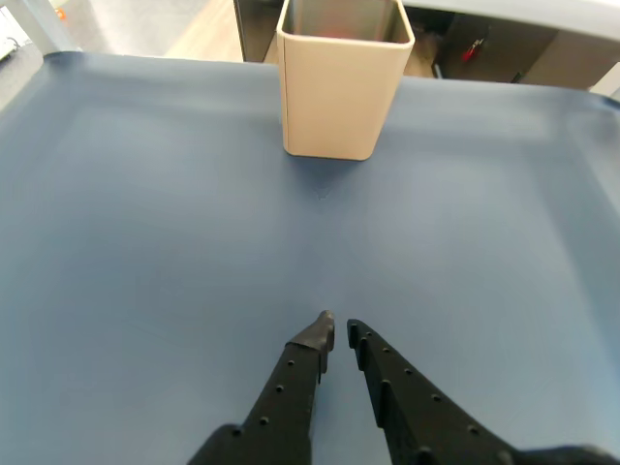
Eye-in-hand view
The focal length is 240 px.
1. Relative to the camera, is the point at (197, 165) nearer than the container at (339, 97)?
No.
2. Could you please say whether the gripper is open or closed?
The gripper is nearly closed, with just a narrow gap between its fingertips.
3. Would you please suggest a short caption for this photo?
Robot gripper facing a beige container
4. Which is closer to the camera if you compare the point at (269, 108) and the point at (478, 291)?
Of the point at (269, 108) and the point at (478, 291), the shallower in depth is the point at (478, 291).
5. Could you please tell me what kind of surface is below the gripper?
A smooth blue-grey surface
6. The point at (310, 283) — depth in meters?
The picture puts the point at (310, 283) at a depth of 0.159 m.
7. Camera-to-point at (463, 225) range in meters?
The point at (463, 225) is at a depth of 0.180 m.
